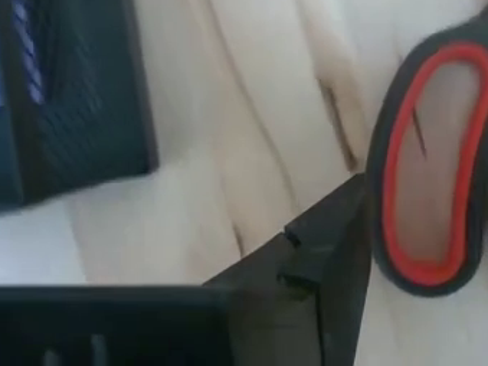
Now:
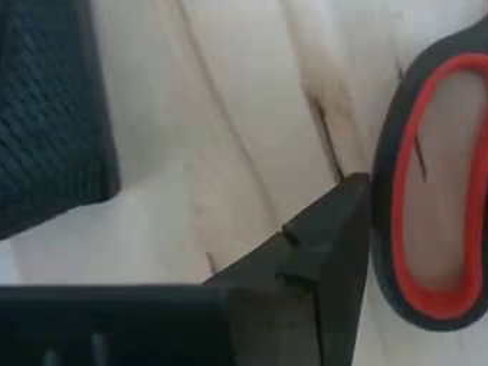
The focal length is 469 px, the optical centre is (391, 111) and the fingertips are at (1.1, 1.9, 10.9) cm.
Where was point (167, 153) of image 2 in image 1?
[199, 133]
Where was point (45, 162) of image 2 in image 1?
[99, 145]
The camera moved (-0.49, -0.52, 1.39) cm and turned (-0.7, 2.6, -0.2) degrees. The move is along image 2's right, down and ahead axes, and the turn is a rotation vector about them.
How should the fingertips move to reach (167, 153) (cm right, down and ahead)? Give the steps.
Same point in image 1: (199, 133)
Lens distortion: small
With the camera's turn undone = (199, 133) rotated by (0.7, -2.6, 0.2) degrees = (174, 127)
Shift in y = 127 − 153 = -26 px
Pixels from centre = 127 − 111 = 16 px
Depth = (focal length × move down − pixels from centre × move ahead) / shift = (469 × (-0.52) − 16 × 1.39) / (-26) = (-243.88 − 22.24) / (-26) = -266.12 / (-26) = 10.2 cm
Right of the camera = (x − centre x) × depth / focal length = (167 − 391) × 10.2 / 469 = -4.9 cm
Down from the camera = (y − centre y) × depth / focal length = (153 − 111) × 10.2 / 469 = 0.9 cm
From the fingertips = (right, down, depth) − fingertips = (-4.9, 0.9, 10.2) − (1.1, 1.9, 10.9) = (-6.0, -1.0, -0.7) cm
Between the fingers? no
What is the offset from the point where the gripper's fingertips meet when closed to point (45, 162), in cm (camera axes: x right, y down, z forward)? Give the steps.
Same point in image 1: (99, 145)
Lens distortion: small
With the camera's turn undone = (99, 145) rotated by (0.7, -2.6, 0.2) degrees = (69, 139)
Shift in x = 69 − 45 = 24 px
Pixels from centre = 69 − 391 = -322 px
Depth = (focal length × move right − pixels from centre × move ahead) / shift = (469 × (-0.49) − (-322) × 1.39) / 24 = (-229.81 − (-447.58)) / 24 = 217.77 / 24 = 9.1 cm
Right of the camera = (x − centre x) × depth / focal length = (45 − 391) × 9.1 / 469 = -6.7 cm
Down from the camera = (y − centre y) × depth / focal length = (162 − 111) × 9.1 / 469 = 1.0 cm
From the fingertips = (right, down, depth) − fingertips = (-6.7, 1.0, 9.1) − (1.1, 1.9, 10.9) = (-7.8, -0.9, -1.8) cm
Between the fingers? no
